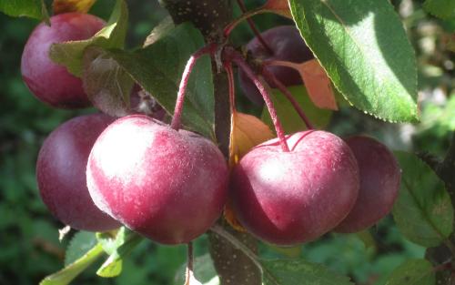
Prompt: Range to the crab apple near [157, 178]?
Response: 10.7 in.

Prompt: Could you tell me the width of the apple stem near [262, 91]?
Response: It measures about 0.1 in.

Prompt: How wide is the crab apple near [157, 178], for grasping purposes?
Response: 1.4 in

